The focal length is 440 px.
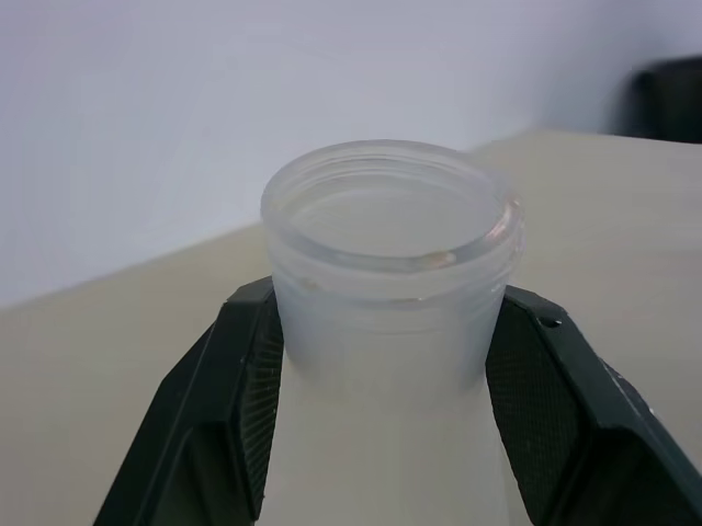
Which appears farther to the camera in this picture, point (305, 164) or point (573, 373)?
point (305, 164)

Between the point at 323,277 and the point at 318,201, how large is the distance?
25 millimetres

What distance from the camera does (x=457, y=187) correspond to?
0.091 m

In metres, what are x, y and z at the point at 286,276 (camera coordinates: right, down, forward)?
(-0.011, 0.002, 0.076)

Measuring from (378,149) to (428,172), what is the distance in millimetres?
12

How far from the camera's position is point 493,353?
3.34 inches

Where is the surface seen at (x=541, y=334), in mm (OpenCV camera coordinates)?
(31, 11, 69)

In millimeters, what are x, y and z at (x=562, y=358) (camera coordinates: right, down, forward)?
(32, 14, 65)

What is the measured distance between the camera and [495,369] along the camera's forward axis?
0.084 meters

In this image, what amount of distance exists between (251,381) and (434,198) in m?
0.052

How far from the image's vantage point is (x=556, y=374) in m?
0.064

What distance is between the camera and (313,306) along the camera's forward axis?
75 millimetres

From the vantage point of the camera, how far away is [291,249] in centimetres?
7.4

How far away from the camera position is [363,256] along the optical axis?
0.070 m

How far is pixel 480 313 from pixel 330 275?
28mm

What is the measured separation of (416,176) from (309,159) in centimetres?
2.3

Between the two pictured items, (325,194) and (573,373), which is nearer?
(573,373)

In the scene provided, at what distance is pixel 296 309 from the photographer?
7.7 centimetres

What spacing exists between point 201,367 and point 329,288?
2.3 cm

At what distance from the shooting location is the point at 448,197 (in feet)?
0.297
